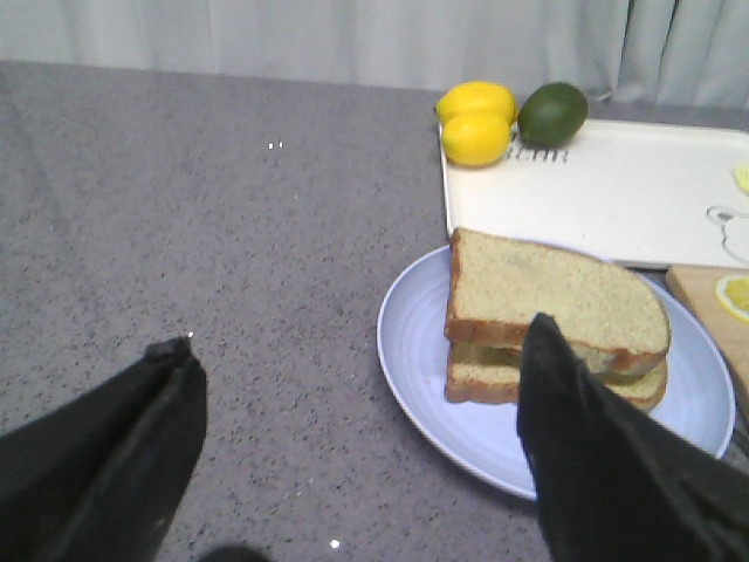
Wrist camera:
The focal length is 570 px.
Question: Using the camera axes x right, y down, z forward, what are the x, y, z coordinates of the lemon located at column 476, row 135 in mm?
Answer: (101, -119, 572)

